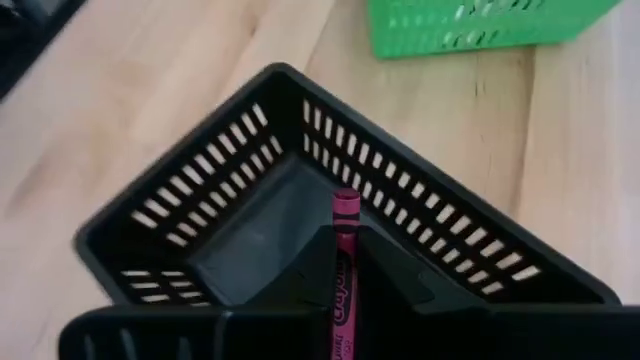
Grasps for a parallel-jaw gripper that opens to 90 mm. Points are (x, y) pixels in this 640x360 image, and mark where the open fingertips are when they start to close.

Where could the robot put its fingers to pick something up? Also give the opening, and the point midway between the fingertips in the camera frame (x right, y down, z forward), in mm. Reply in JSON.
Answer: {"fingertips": [[329, 216], [389, 116]], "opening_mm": 63, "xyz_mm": [20, -10, 160]}

